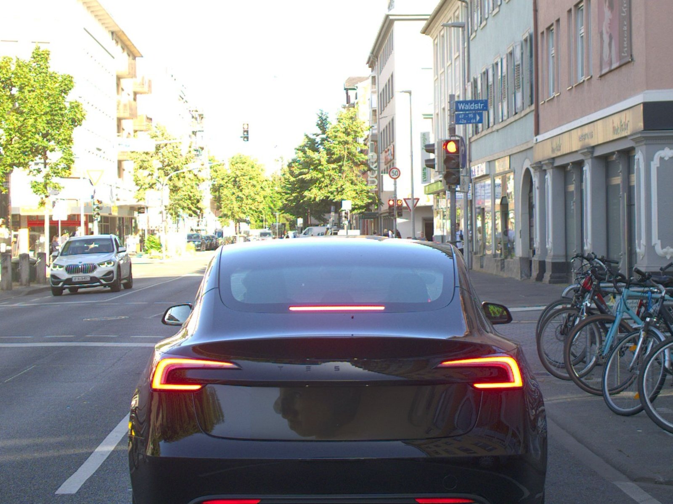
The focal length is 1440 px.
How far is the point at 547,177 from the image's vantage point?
129 ft

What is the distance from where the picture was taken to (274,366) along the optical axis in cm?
579

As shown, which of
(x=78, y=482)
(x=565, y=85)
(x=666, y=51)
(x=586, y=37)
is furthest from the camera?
(x=565, y=85)

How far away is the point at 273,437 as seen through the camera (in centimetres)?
574

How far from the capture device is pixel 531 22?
141ft

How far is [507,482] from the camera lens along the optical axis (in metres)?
5.72

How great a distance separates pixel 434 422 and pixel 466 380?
8.4 inches

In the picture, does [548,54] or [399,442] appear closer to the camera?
[399,442]

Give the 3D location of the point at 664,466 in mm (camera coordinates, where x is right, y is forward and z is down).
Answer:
(2046, 9003, 1335)

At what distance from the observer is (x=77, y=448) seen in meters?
10.0

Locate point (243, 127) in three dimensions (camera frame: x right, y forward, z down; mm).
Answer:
(-4141, 64423, -5557)

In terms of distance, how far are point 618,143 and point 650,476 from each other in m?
23.0

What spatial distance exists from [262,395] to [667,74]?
74.5 feet

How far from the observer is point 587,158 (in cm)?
3443

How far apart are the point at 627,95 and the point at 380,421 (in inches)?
999

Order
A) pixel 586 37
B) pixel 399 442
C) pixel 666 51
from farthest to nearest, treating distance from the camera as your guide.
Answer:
1. pixel 586 37
2. pixel 666 51
3. pixel 399 442

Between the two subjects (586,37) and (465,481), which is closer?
(465,481)

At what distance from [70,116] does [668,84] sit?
2933cm

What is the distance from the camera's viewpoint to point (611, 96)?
104 ft

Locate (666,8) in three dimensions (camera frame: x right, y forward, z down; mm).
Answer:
(6220, 27163, -4566)

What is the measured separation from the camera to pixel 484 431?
18.8ft

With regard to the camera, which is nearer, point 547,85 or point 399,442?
point 399,442

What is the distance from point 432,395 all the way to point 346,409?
0.35 metres
